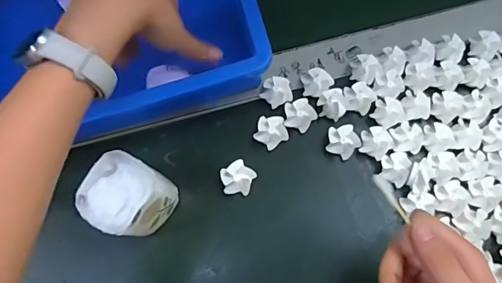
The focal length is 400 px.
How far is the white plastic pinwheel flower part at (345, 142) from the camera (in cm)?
41.6
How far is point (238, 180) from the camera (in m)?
0.401
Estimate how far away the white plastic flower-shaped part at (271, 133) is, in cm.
42.2
